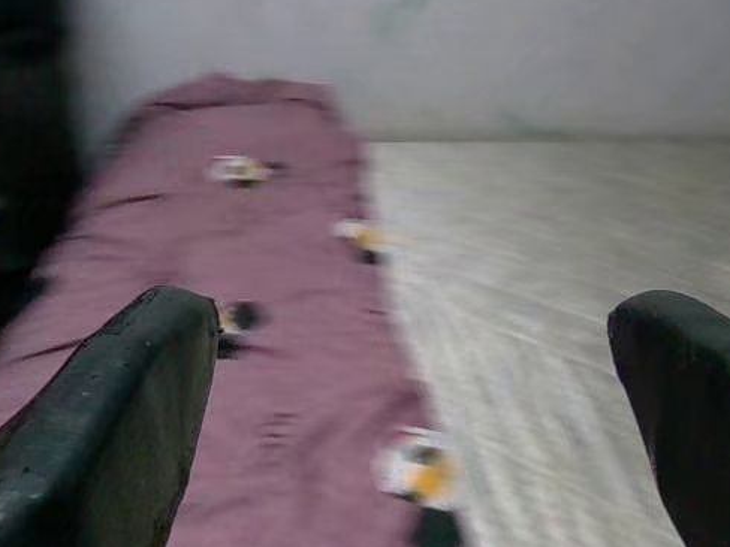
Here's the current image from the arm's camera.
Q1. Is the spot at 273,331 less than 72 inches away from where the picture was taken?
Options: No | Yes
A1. Yes

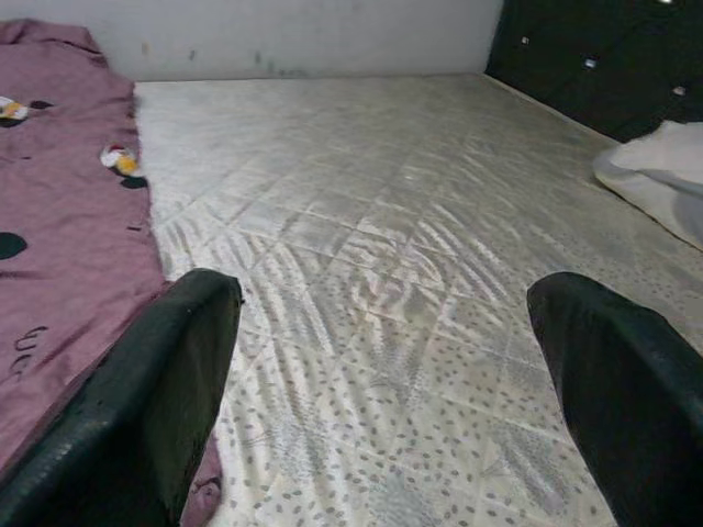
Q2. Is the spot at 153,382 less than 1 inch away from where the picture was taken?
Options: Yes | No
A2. No

